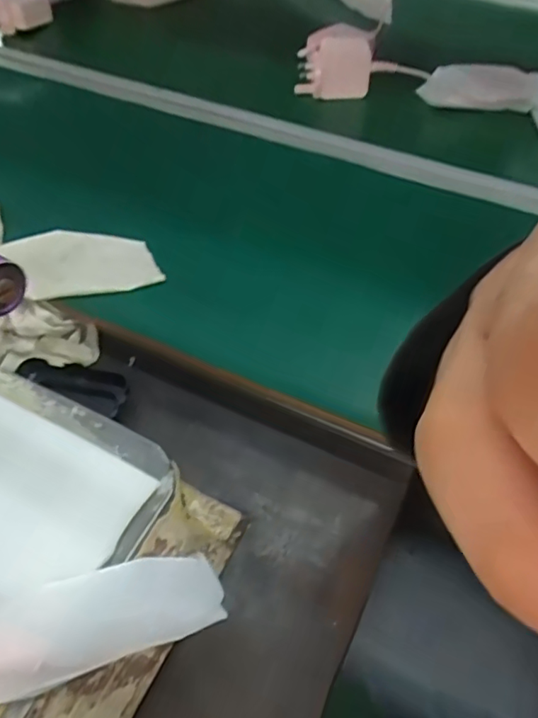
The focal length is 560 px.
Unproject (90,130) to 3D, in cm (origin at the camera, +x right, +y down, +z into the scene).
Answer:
(-21.0, -26.9, 67.4)

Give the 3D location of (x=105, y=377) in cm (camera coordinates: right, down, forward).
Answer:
(-15.1, 1.8, 52.0)

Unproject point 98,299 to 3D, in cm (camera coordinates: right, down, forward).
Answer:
(-15.9, -5.5, 53.1)

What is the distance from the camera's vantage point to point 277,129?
654mm

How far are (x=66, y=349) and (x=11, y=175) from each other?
0.901ft

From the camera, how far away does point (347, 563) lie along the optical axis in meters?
0.433

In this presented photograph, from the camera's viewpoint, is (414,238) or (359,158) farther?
(359,158)

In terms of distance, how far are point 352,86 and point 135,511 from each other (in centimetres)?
58.6

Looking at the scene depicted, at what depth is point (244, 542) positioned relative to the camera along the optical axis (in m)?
0.444

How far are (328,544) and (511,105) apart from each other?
0.550 m

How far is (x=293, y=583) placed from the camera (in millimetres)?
426

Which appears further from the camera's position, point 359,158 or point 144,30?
point 144,30

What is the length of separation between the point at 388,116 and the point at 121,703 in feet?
2.159

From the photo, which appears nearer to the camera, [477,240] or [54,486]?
[54,486]

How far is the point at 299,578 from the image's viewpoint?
428 millimetres

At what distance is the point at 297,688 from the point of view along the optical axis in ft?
1.268

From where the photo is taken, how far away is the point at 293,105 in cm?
68.6

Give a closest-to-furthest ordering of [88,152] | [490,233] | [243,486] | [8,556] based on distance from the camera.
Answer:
1. [8,556]
2. [243,486]
3. [490,233]
4. [88,152]

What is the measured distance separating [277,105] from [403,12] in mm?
435

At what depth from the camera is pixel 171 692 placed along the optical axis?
1.247 feet

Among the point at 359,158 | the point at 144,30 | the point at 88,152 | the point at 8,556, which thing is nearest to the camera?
the point at 8,556

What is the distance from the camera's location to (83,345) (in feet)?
1.850

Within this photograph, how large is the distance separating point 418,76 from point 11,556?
659mm
